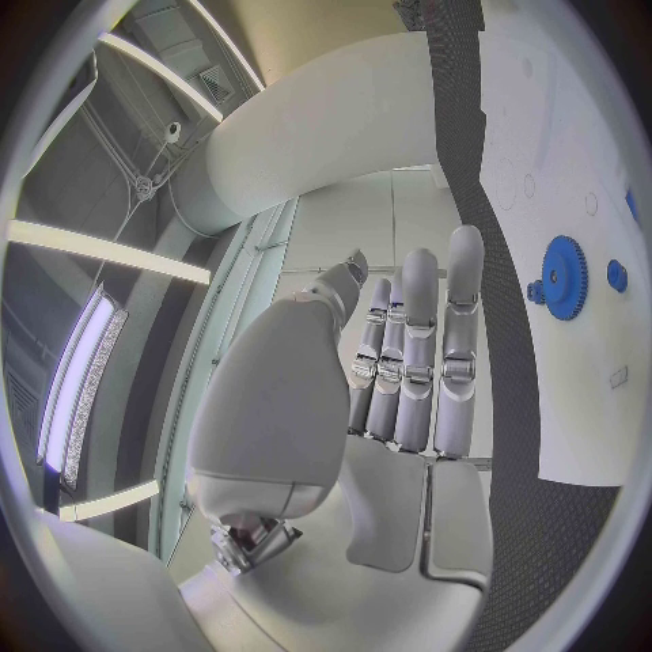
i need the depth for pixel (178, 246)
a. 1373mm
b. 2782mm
a.
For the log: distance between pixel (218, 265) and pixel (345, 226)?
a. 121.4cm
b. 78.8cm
a.
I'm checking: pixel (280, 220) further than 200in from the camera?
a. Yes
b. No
b.
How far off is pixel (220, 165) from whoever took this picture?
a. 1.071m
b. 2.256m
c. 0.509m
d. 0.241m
a.
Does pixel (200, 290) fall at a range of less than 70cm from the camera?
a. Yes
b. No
b.
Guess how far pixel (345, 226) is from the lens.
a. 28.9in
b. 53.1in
b.
